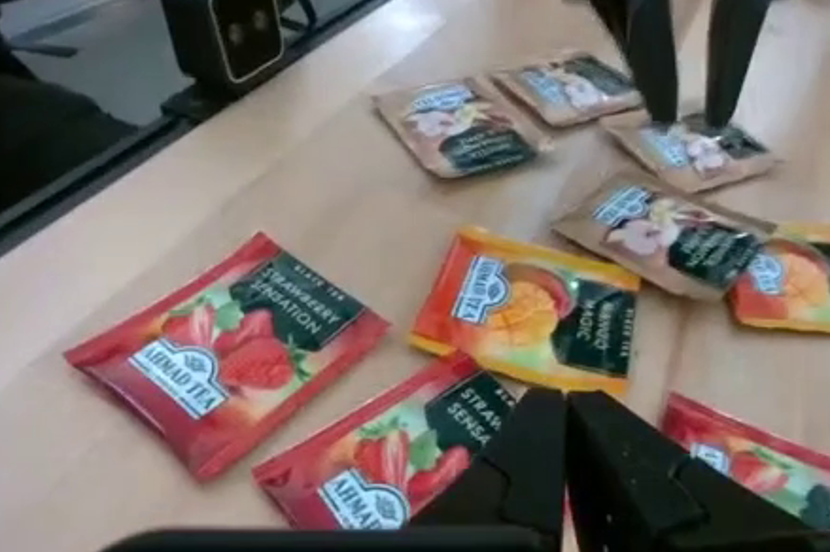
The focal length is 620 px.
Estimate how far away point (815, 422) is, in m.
0.21
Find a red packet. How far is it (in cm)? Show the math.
Pixel: (233, 350)
Opposite edges: (138, 417), (313, 273)
Span in the image = √((313 - 138)² + (417 - 273)²) = 227 px
True span ≈ 7.3 cm
Distance = focal length · true span / span in the image = 620 · 7.3 / 227 = 19.9 cm
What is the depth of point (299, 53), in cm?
33.1
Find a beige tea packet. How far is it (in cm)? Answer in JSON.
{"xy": [466, 131], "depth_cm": 30.0}
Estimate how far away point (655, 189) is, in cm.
28.7
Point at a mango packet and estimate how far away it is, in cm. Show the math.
Pixel: (528, 305)
Opposite edges: (434, 286), (631, 340)
Span in the image = √((631 - 434)² + (340 - 286)²) = 204 px
True span ≈ 7.4 cm
Distance = focal length · true span / span in the image = 620 · 7.4 / 204 = 22.5 cm
